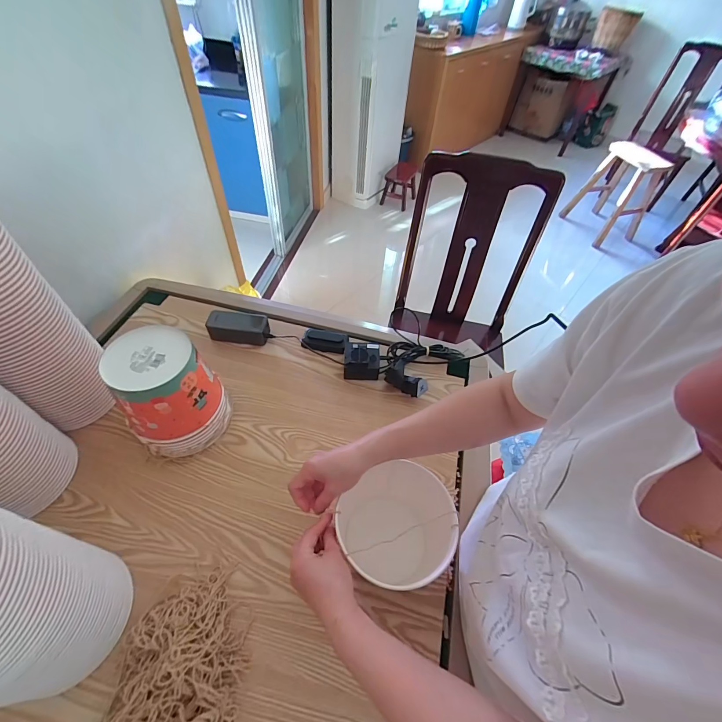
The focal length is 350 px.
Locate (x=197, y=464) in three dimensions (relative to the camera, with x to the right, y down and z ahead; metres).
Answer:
(-0.295, 0.187, 0.633)

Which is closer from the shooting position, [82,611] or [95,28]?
[82,611]

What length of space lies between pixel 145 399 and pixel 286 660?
0.413m

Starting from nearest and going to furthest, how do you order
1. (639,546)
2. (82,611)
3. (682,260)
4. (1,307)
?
(639,546) < (682,260) < (82,611) < (1,307)

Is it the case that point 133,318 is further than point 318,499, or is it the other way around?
point 133,318

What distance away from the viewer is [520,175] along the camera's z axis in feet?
3.407

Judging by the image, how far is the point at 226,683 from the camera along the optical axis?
453mm

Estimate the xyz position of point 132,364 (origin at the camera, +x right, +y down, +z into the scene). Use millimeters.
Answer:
(-348, 6, 536)

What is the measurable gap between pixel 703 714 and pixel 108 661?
2.028ft

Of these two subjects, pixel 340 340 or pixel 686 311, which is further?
pixel 340 340

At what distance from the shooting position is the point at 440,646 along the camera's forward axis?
49.8 cm

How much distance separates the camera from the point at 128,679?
44.0 centimetres

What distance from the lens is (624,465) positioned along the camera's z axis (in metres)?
0.252

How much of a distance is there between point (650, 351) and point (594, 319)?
0.209 feet

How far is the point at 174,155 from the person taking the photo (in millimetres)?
1270

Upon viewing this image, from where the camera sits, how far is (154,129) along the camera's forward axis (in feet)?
3.983

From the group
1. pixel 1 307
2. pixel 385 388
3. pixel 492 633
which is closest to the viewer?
pixel 492 633

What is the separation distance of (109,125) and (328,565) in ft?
5.080

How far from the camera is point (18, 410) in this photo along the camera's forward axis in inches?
20.44

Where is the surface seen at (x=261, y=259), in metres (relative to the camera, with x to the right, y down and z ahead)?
(-0.725, -0.741, 2.573)

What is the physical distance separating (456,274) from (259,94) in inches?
60.17

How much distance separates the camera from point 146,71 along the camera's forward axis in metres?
1.052

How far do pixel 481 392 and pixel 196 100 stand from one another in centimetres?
135.0
